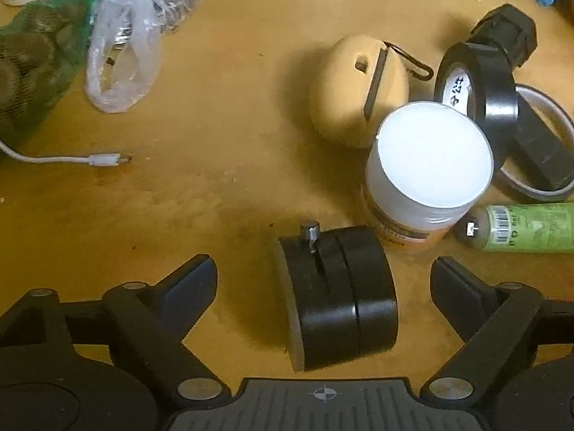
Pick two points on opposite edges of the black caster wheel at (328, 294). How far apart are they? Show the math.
Actual size ≈ 3.9 cm
Opposite edges: (285, 300), (393, 286)
Size in the image = √((393 − 285)² + (300 − 286)²) = 109 px
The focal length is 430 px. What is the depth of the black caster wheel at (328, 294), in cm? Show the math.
Depth = focal length × actual size ÷ size in the image = 430 × 3.9 ÷ 109 = 15.4 cm
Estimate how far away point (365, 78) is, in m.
0.203
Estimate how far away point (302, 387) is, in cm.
6.7
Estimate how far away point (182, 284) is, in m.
0.120
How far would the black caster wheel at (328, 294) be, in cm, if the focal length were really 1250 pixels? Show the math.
Depth = focal length × actual size ÷ size in the image = 1250 × 3.9 ÷ 109 = 44.7 cm
